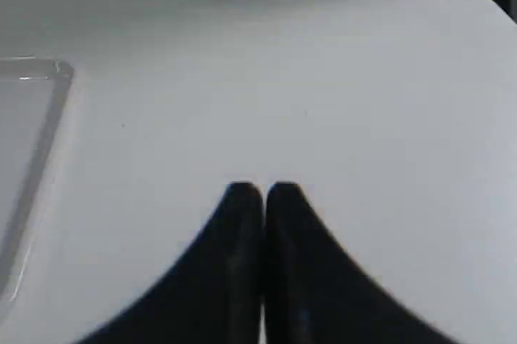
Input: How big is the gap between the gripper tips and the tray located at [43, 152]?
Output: Something like 321 millimetres.
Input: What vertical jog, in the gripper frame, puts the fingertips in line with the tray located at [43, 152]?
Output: Go 116 millimetres down.
